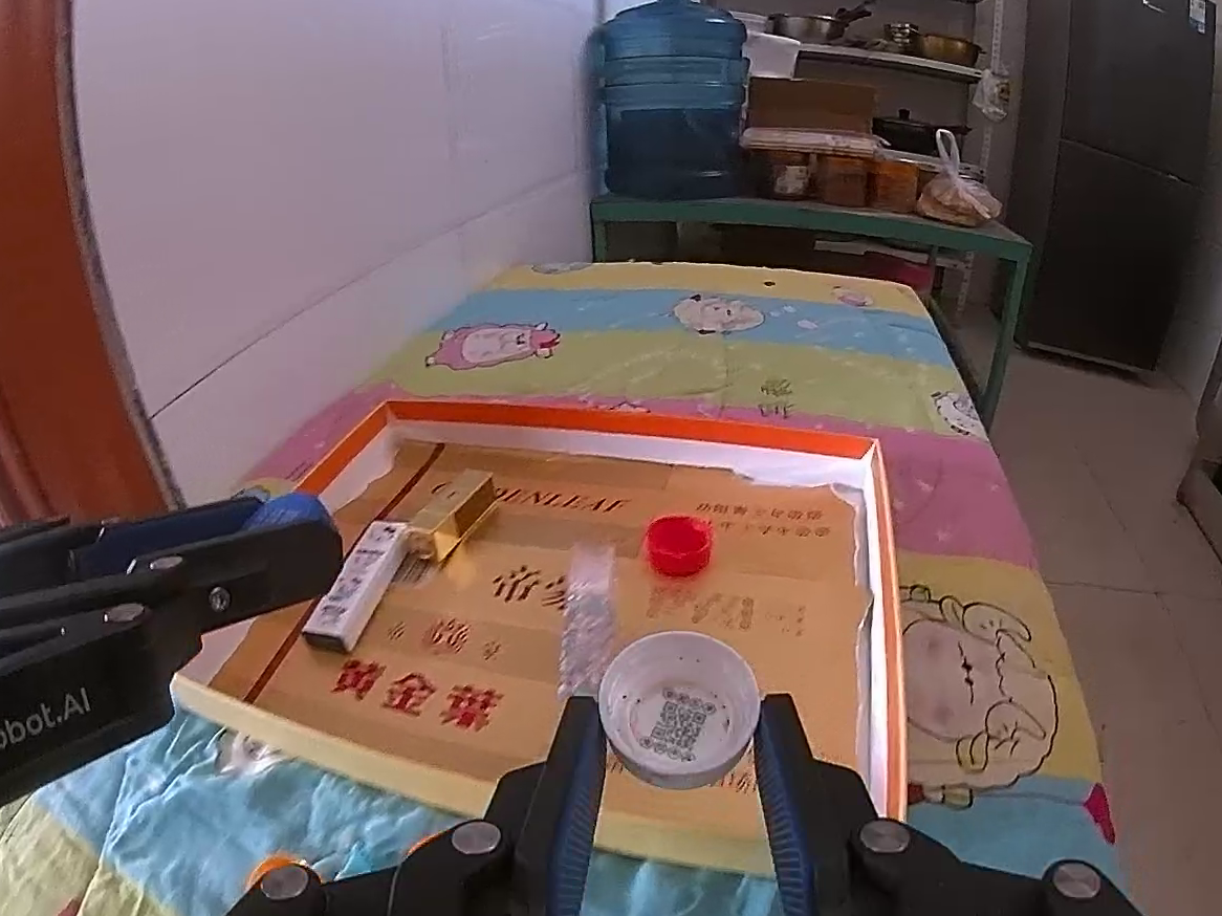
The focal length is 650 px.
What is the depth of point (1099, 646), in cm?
93.0
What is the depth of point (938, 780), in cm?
21.3
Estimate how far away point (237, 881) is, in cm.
16.8
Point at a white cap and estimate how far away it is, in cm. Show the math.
Pixel: (679, 707)
Opposite edges: (599, 710), (759, 710)
Size in pixels = 759 - 599 = 160 px
Real size ~ 3.0 cm
Distance from the camera = focal length * real size / size in pixels = 650 * 3.0 / 160 = 12.2 cm
